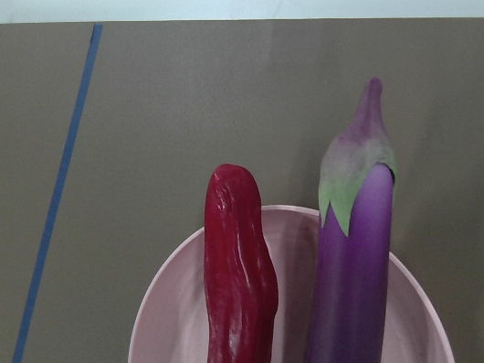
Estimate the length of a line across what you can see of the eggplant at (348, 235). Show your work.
True size ≈ 3.5 cm
Edge pixels: (318, 232), (389, 239)
Size in the image = √((389 - 318)² + (239 - 232)²) = 71 px
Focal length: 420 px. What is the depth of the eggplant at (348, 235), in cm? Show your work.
Distance = focal length · true size / size in the image = 420 · 3.5 / 71 = 20.7 cm
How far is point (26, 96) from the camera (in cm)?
39.4
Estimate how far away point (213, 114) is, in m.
0.316
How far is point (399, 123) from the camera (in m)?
0.265
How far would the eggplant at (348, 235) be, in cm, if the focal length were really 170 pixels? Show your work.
Distance = focal length · true size / size in the image = 170 · 3.5 / 71 = 8.4 cm
